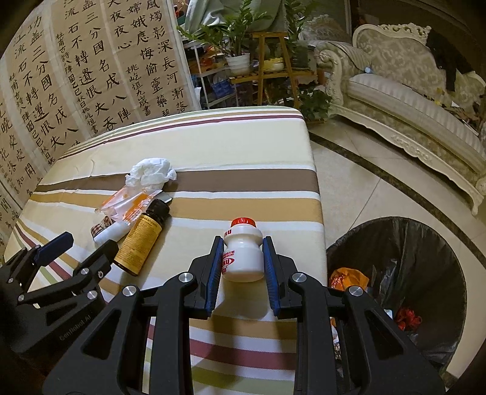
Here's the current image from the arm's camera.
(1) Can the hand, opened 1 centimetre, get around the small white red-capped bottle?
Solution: No
